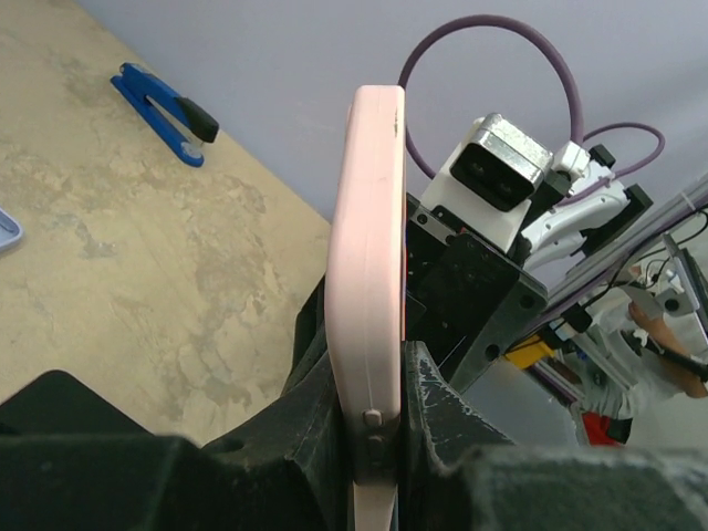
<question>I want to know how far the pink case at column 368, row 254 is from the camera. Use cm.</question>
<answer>7.9</answer>
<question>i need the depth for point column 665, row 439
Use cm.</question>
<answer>260.4</answer>
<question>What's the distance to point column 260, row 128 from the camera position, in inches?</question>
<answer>30.7</answer>
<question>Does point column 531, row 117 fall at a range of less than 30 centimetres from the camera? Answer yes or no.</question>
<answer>No.</answer>
